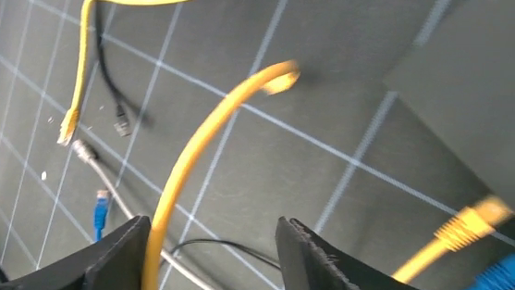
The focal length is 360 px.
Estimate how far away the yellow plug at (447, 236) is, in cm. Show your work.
True size ≈ 1.4 cm
Endpoints: (441, 226), (456, 250)
Size in pixels = sqrt((456 - 441)^2 + (250 - 226)^2) = 28 px
Distance from the camera = focal length * true size / size in pixels = 360 * 1.4 / 28 = 18.0 cm
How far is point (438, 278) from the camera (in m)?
0.204
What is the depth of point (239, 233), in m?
0.291
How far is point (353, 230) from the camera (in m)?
0.235
